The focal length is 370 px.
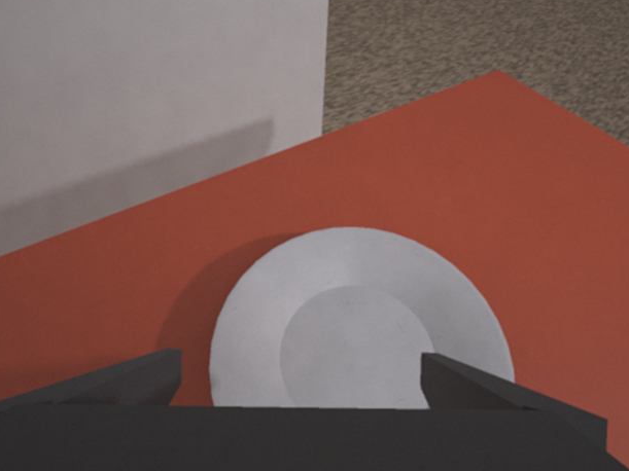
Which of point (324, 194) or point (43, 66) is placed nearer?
point (324, 194)

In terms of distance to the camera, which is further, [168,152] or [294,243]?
[168,152]

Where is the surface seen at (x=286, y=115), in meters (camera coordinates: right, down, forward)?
(-0.054, -0.236, 0.726)

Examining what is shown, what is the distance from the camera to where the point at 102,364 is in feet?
0.64

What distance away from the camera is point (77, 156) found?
1.848 ft

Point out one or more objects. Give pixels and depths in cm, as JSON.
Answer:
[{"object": "plate", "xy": [348, 324], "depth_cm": 20.7}]

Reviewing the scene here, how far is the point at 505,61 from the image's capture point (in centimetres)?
189.1

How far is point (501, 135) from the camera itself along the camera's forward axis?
0.32 meters

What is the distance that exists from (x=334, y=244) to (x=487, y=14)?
8.623 ft

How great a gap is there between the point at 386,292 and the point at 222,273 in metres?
0.10

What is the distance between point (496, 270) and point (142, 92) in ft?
1.76

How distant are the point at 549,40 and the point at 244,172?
246.4 centimetres

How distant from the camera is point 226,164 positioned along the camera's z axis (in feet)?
2.40

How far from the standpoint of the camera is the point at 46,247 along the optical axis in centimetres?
23.7

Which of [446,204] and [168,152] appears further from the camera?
[168,152]

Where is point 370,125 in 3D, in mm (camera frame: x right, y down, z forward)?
(49, -96, 323)

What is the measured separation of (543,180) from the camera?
0.29m

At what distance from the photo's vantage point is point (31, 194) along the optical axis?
566mm
